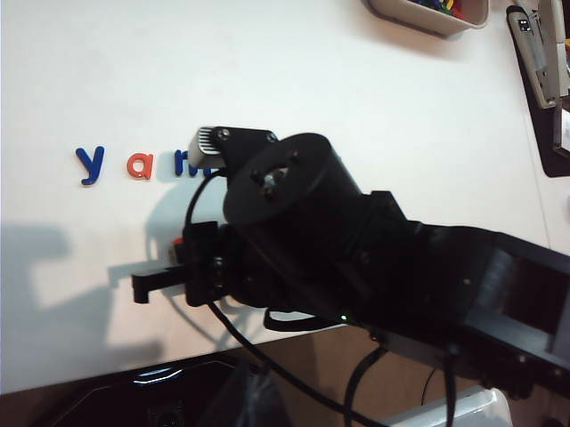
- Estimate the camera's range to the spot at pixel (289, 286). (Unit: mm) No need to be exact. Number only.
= 240
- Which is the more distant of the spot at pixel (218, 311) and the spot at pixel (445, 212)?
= spot at pixel (445, 212)
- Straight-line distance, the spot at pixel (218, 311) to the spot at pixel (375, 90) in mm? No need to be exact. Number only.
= 330
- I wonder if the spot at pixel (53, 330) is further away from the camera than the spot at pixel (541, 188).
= nope
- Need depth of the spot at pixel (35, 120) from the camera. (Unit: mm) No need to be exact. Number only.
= 341
